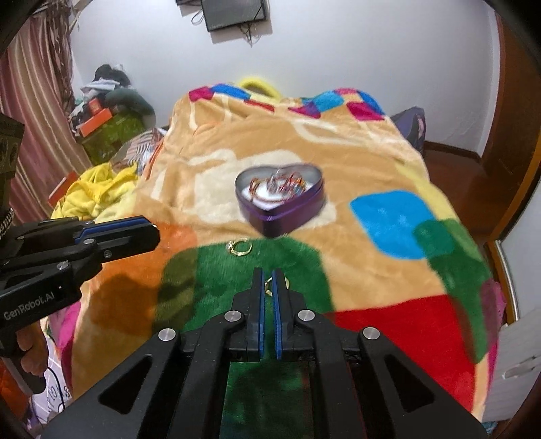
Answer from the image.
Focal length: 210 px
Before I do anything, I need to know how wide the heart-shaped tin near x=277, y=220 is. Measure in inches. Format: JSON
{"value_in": 4}
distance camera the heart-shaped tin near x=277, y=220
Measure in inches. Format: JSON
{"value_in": 7}
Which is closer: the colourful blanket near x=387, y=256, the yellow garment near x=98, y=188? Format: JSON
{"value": "colourful blanket"}
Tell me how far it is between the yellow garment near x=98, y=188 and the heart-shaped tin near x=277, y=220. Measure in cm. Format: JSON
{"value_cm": 63}
